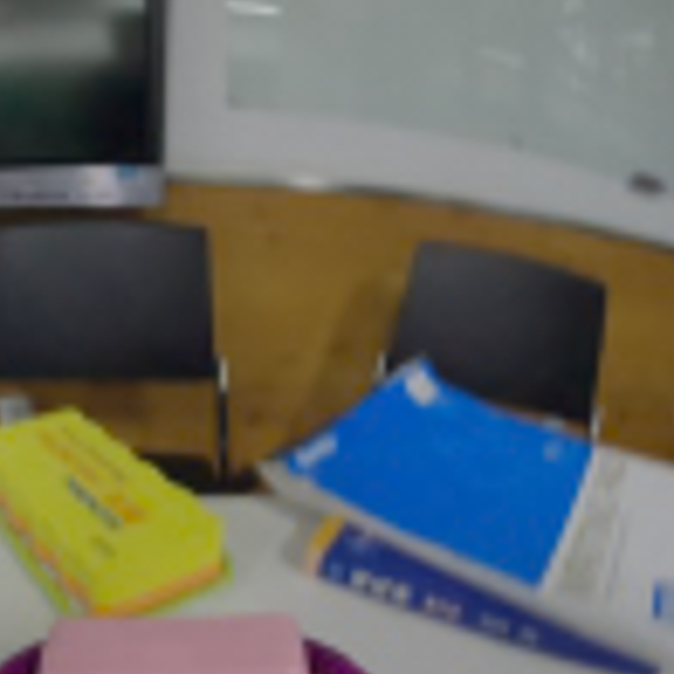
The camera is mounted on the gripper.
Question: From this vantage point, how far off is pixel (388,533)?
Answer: Roughly 0.318 meters from the viewpoint.

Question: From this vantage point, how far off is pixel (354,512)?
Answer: Roughly 0.329 meters from the viewpoint.

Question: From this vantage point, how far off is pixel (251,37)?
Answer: Roughly 1.215 meters from the viewpoint.

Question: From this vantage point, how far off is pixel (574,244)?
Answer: Roughly 1.634 meters from the viewpoint.

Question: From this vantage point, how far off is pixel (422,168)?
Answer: Roughly 1.442 meters from the viewpoint.

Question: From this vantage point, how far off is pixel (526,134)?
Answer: Roughly 1.496 meters from the viewpoint.

